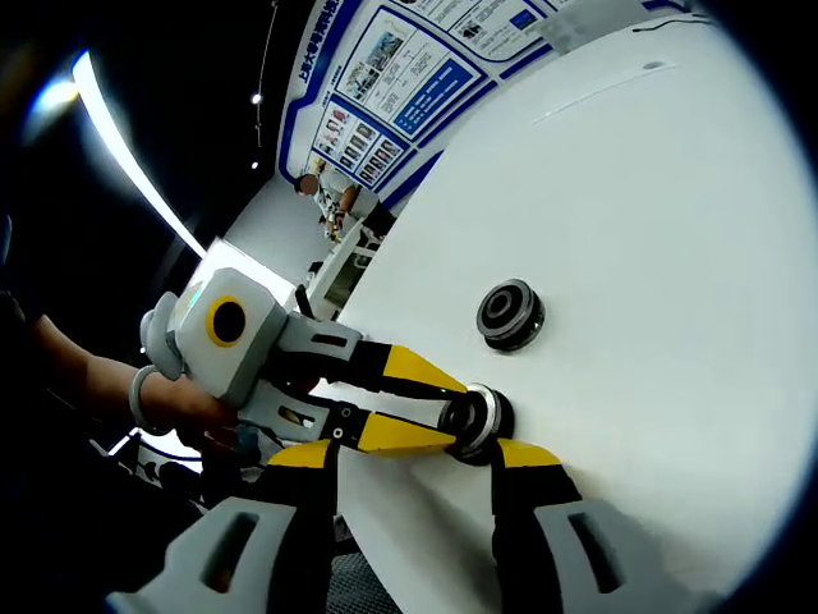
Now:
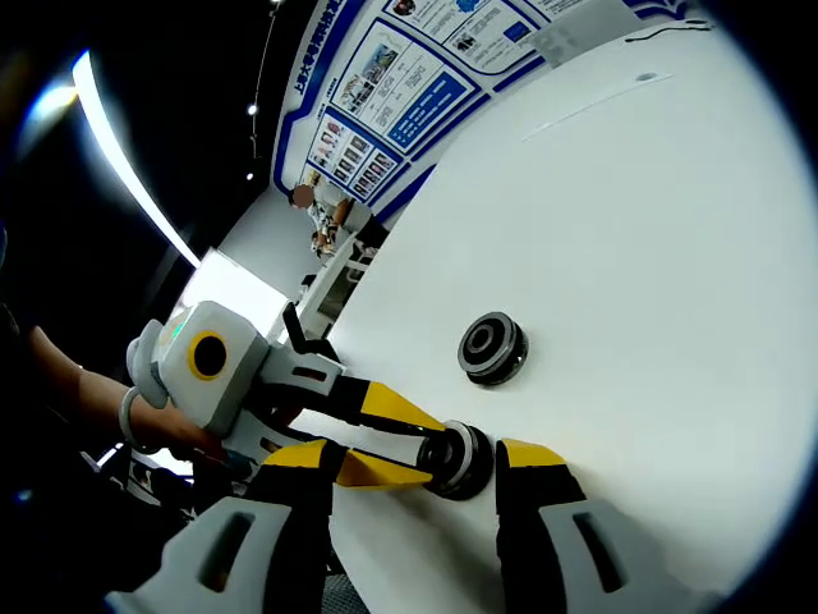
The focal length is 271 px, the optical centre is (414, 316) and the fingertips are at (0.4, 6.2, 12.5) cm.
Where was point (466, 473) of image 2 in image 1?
[488, 436]
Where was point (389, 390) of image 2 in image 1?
[411, 353]
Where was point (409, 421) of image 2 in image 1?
[432, 383]
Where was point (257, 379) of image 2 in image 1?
[275, 348]
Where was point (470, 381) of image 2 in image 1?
[489, 346]
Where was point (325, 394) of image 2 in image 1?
[346, 359]
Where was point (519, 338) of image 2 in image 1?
[536, 305]
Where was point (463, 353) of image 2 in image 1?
[481, 318]
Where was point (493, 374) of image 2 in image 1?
[511, 338]
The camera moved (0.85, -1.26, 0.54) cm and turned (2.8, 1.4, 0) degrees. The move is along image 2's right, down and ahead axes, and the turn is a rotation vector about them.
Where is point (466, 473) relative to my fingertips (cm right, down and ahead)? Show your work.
In image 1: (488, 436)
Lens distortion: too large to triangulate
Estimated depth ≈ 11.1 cm
Right of the camera ≈ 2.5 cm
Down from the camera ≈ 7.4 cm
Offset = (right, down, depth) - fingertips = (2.5, 7.4, 11.1) - (0.4, 6.2, 12.5) = (2.1, 1.2, -1.4) cm
Between the fingers? maybe
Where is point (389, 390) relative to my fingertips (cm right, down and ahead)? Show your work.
In image 1: (411, 353)
Lens distortion: too large to triangulate
Estimated depth ≈ 14.4 cm
Right of the camera ≈ -1.4 cm
Down from the camera ≈ 4.1 cm
Offset = (right, down, depth) - fingertips = (-1.4, 4.1, 14.4) - (0.4, 6.2, 12.5) = (-1.8, -2.1, 1.9) cm
Between the fingers? no
